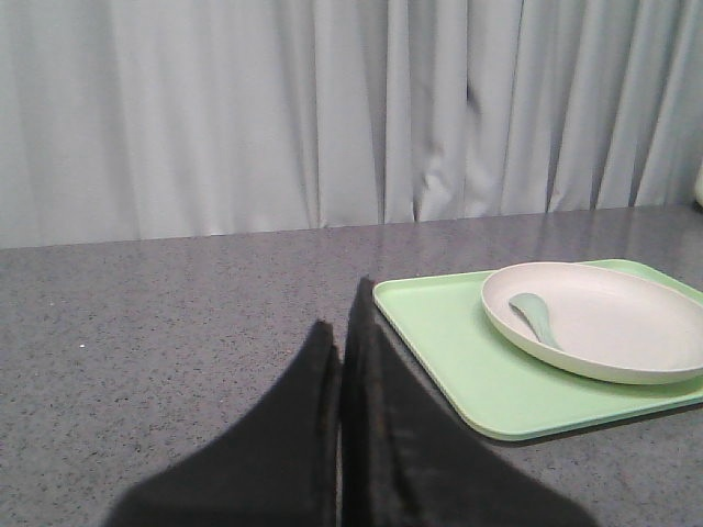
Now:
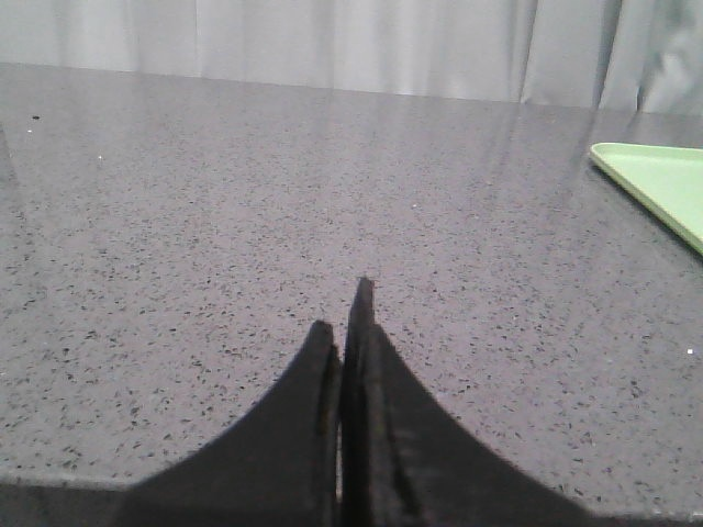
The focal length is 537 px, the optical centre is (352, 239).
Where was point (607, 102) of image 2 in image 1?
[391, 218]
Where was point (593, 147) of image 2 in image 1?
[374, 288]
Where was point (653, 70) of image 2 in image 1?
[420, 188]
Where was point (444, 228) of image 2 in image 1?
hidden
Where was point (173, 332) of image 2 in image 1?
out of view
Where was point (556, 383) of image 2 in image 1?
out of view
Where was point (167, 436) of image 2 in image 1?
out of view
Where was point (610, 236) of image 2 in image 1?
hidden
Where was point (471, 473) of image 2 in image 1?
on the gripper
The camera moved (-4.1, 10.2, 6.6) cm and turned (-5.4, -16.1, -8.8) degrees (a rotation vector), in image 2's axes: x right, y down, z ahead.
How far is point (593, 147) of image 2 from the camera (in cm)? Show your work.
In image 1: (374, 288)
Lens distortion: small
Without the rotation = (374, 288) rotated by (5.4, 16.1, 8.8) degrees = (526, 253)
Disparity in y = 253 - 147 = 106 px
Pixels from centre = 253 - 239 = 14 px
Depth = (focal length × move down - pixels from centre × move ahead) / disparity = (537 × 10.2 - 14 × 6.6) / 106 = (5477.4 - 92.4) / 106 = 5385 / 106 = 50.8 cm
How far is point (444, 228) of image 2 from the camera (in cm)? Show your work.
In image 1: hidden, so can't triangulate
Depth by eye ≈ 35.9 cm
